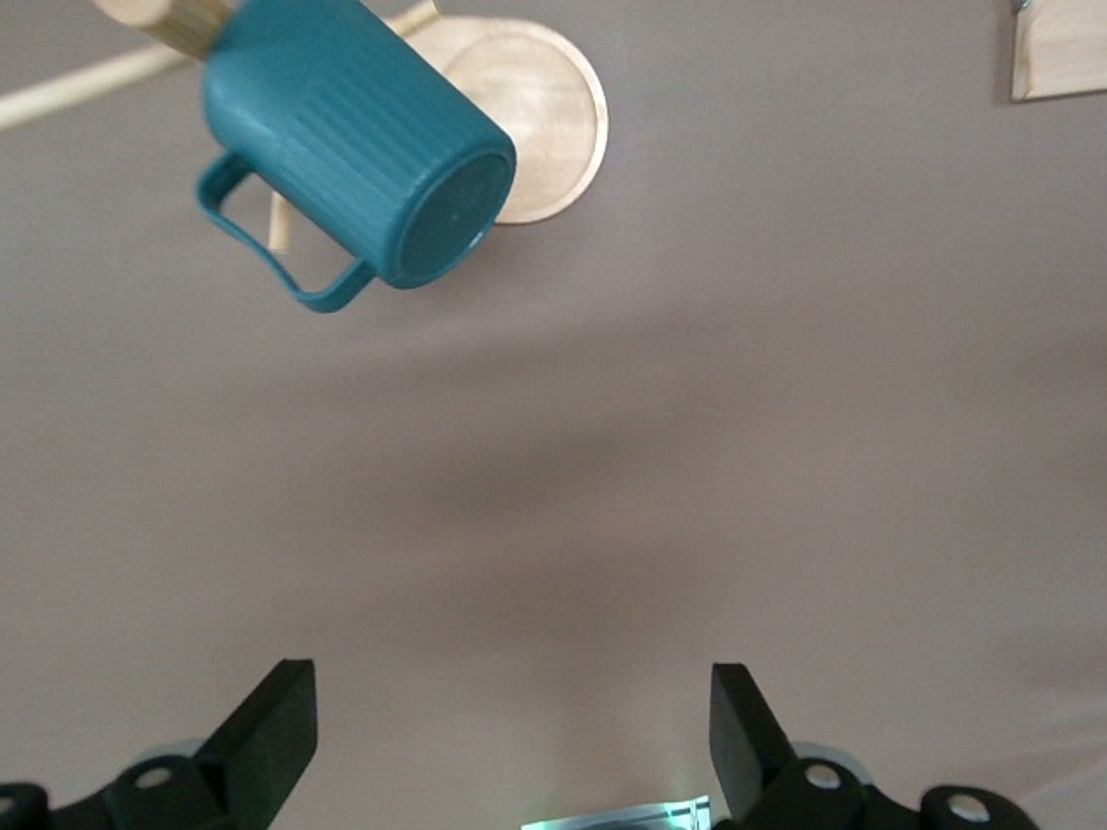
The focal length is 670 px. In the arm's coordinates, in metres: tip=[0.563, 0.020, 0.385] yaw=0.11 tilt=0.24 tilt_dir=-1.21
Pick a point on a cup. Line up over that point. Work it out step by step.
Cup: pixel (324, 108)
Going straight down, the gripper lands at: (514, 348)
Error right in the picture ≈ -0.063 m
Error up in the picture ≈ 0.144 m
Picture right, in the arm's axes = (cos(yaw), sin(yaw)) = (cos(0.11), sin(0.11)) = (0.994, 0.110)
Picture up, in the arm's axes = (-sin(yaw), cos(yaw)) = (-0.110, 0.994)
Move = error right × picture right + error up × picture up = -0.063 × (0.994, 0.110) + 0.144 × (-0.110, 0.994) = (-0.078, 0.136) m
Target = tip + move = (0.563, 0.020) + (-0.078, 0.136) = (0.485, 0.156) m
Length of the move = √((-0.078)² + 0.136²) = 0.157 m
Lined up before the move (within 0.02 m)? 0.157 ≥ 0.02, so no
